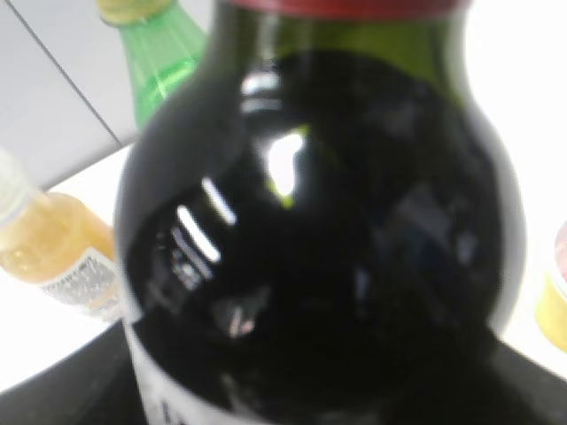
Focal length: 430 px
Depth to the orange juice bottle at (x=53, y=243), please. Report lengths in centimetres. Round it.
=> about 23 centimetres
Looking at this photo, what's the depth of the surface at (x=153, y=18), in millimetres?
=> about 169 millimetres
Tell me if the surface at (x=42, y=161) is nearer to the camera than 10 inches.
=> no
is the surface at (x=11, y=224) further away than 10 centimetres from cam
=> yes
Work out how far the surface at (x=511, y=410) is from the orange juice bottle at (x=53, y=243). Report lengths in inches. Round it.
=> about 9 inches
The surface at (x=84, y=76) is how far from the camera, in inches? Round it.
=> about 16 inches
